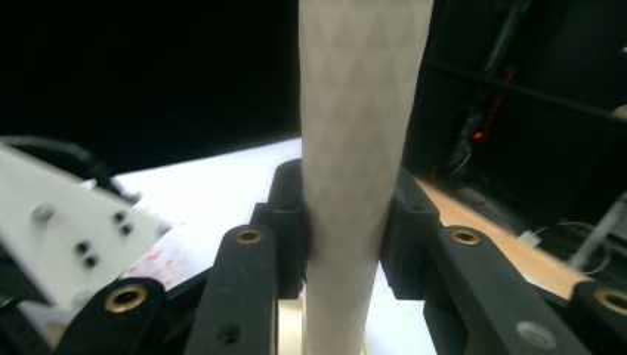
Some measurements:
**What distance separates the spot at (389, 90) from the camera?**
roughly 2.5 inches

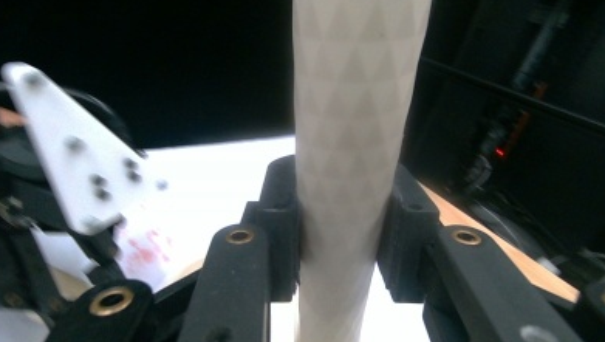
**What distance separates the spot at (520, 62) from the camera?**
roughly 63.8 inches

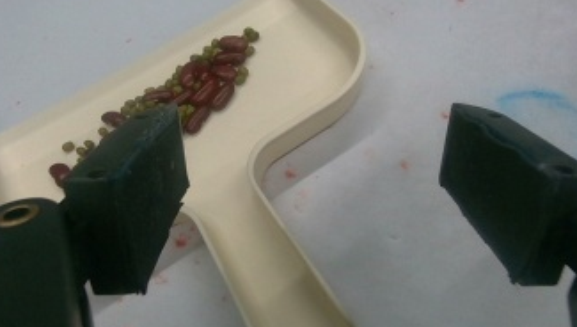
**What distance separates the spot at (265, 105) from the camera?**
roughly 7.0 inches

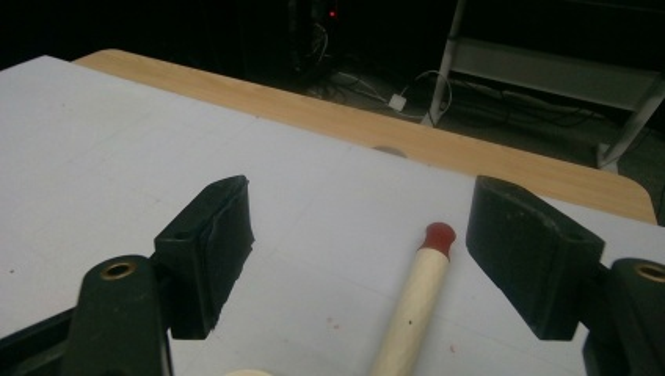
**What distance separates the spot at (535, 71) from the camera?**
roughly 52.6 inches

